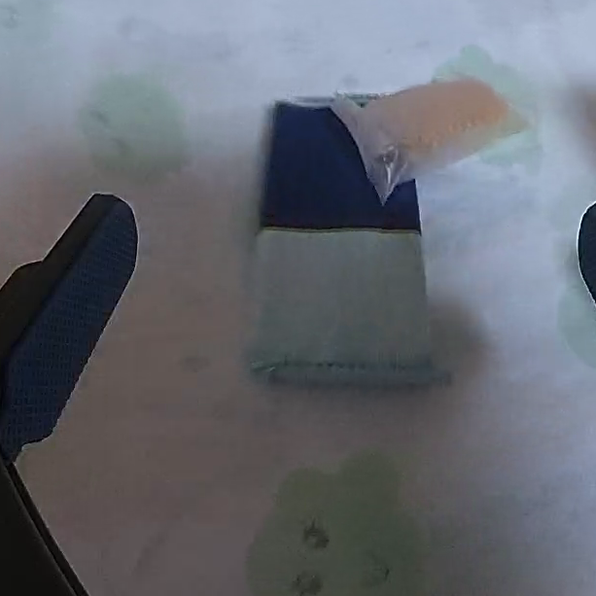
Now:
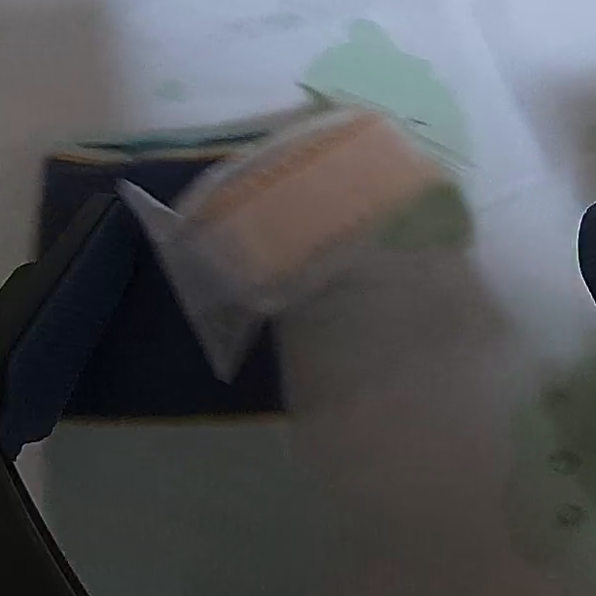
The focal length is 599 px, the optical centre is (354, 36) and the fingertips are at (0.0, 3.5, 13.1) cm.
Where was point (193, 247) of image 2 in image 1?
[369, 133]
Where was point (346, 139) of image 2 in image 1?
[462, 89]
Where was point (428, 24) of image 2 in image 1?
[514, 47]
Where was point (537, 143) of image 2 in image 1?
[588, 113]
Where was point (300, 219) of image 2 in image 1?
[434, 117]
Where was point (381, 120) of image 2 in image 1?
[485, 85]
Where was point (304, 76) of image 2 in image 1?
[434, 73]
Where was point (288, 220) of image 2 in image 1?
[424, 122]
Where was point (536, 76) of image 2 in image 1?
[587, 76]
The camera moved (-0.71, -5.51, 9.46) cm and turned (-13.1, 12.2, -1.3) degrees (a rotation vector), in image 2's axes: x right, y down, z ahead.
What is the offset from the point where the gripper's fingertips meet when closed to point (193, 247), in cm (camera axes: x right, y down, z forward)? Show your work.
In image 1: (369, 133)
Lens distortion: large, but it has little effect on this depth
With the camera's turn undone = (369, 133) rotated by (13.1, -12.2, 1.3) degrees = (239, -6)
Shift in y = -6 - 247 = -253 px
Pixels from centre = -6 - 36 = -42 px
Depth = (focal length * move down - pixels from centre * move ahead) / shift = (599 * (-5.51) - (-42) * 9.46) / (-253) = (-3300.49 - (-397.32)) / (-253) = -2903.17 / (-253) = 11.5 cm
Right of the camera ≈ -3.3 cm
Down from the camera ≈ 4.4 cm
From the fingertips = (right, down, depth) - fingertips = (-3.3, 4.4, 11.5) - (0.0, 3.5, 13.1) = (-3.3, 0.9, -1.6) cm
Is that point where the fingertips would close? maybe
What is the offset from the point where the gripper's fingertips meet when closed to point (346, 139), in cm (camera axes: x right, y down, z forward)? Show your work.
In image 1: (462, 89)
Lens distortion: small
With the camera's turn undone = (462, 89) rotated by (13.1, -12.2, 1.3) degrees = (333, -48)
Shift in y = -48 - 139 = -187 px
Pixels from centre = -48 - 36 = -84 px
Depth = (focal length * move down - pixels from centre * move ahead) / shift = (599 * (-5.51) - (-84) * 9.46) / (-187) = (-3300.49 - (-794.64)) / (-187) = -2505.85 / (-187) = 13.4 cm
Right of the camera = (x - centre x) * depth / focal length = (346 - 354) * 13.4 / 599 = -0.2 cm
Down from the camera = (y - centre y) * depth / focal length = (139 - 36) * 13.4 / 599 = 2.3 cm
From the fingertips = (right, down, depth) - fingertips = (-0.2, 2.3, 13.4) - (0.0, 3.5, 13.1) = (-0.2, -1.2, 0.3) cm
Is that point where the fingertips would close? maybe
